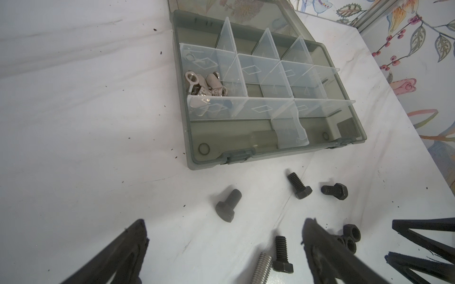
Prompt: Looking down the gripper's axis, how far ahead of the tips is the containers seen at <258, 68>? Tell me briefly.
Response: 19.9 cm ahead.

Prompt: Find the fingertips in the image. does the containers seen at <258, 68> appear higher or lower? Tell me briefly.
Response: The containers seen at <258, 68> is higher in the image.

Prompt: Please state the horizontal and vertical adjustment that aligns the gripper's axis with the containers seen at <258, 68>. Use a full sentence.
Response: The gripper should go 5.4 cm to the right and 6.7 cm up.

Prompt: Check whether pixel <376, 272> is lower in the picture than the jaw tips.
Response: Yes.

